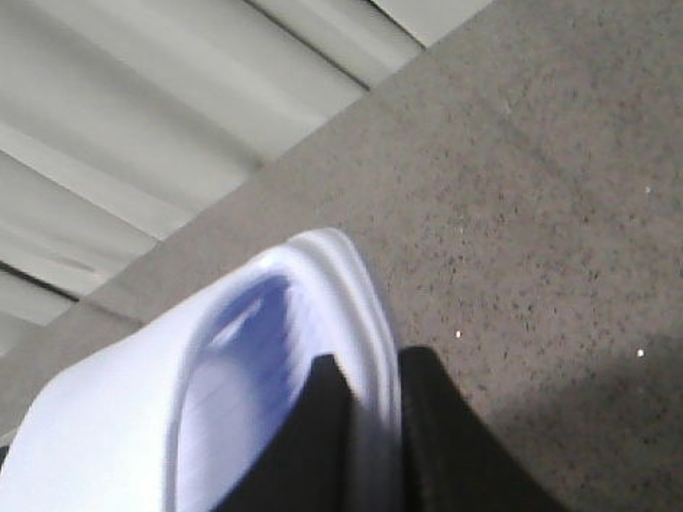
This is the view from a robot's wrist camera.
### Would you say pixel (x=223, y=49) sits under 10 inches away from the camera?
No

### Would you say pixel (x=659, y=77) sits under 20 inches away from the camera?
Yes

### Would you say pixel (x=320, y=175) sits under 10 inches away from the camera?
No

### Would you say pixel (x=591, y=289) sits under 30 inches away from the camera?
Yes

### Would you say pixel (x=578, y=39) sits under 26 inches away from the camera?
Yes

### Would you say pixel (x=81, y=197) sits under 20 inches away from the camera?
No

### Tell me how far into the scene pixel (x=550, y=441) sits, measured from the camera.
Around 13.4 inches

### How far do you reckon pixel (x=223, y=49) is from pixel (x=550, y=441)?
Around 18.1 inches

